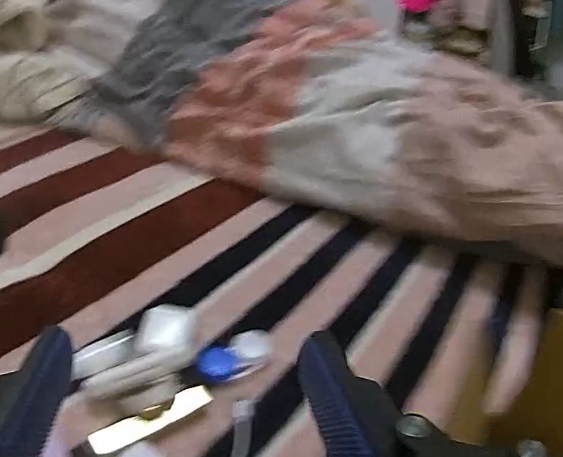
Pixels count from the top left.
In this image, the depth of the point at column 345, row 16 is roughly 28 inches.
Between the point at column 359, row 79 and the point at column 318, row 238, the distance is 9 inches.
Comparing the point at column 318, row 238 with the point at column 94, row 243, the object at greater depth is the point at column 318, row 238.
